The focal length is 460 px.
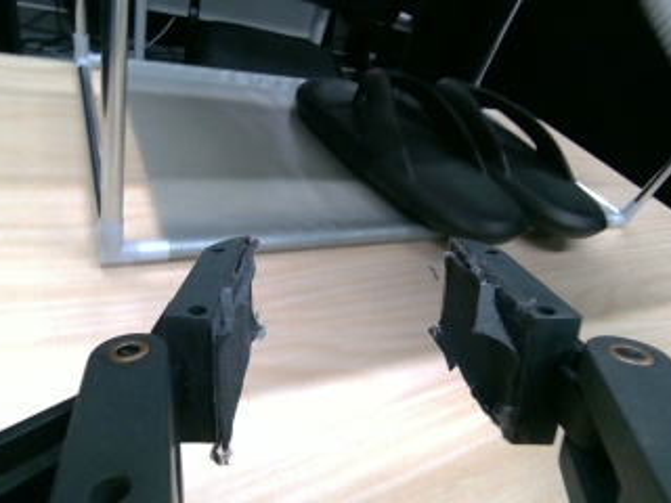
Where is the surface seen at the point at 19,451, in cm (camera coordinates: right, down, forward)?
(-4.3, 2.7, 5.9)

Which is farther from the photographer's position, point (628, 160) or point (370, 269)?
point (628, 160)

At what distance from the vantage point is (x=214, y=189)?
304 millimetres

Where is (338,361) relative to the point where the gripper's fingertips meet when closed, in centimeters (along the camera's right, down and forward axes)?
(-0.2, 4.8, 11.8)

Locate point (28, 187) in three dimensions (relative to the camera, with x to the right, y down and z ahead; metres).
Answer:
(-0.182, -0.038, 0.258)

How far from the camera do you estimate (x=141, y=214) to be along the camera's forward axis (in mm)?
266

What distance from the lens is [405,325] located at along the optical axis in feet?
0.874

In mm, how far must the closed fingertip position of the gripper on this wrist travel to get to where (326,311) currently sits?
145

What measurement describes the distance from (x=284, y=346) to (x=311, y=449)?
5.4cm

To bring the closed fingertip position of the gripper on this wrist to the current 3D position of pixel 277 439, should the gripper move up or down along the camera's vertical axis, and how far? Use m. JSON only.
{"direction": "down", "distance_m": 0.072}

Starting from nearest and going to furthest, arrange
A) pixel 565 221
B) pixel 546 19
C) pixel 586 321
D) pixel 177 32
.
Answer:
pixel 586 321
pixel 565 221
pixel 546 19
pixel 177 32

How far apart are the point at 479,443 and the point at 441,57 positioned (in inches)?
56.89

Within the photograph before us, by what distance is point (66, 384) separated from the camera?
0.590ft

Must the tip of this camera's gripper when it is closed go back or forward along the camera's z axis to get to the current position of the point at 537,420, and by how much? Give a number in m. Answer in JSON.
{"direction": "back", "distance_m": 0.034}

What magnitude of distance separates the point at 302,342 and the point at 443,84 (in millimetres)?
331

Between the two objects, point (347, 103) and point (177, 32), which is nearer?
point (347, 103)

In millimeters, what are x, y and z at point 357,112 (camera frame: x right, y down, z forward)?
(20, -131, 429)

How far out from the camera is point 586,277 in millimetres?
374

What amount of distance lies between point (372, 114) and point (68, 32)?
2.067 metres

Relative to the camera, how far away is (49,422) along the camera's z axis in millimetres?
63

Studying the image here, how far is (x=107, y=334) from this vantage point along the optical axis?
20.3 centimetres

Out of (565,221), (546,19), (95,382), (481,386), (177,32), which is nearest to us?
(95,382)

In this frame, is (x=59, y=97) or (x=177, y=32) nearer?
(x=59, y=97)

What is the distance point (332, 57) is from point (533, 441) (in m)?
1.357

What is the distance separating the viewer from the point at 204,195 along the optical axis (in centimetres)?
29.5

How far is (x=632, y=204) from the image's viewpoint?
464 millimetres

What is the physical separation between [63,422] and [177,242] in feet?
0.617
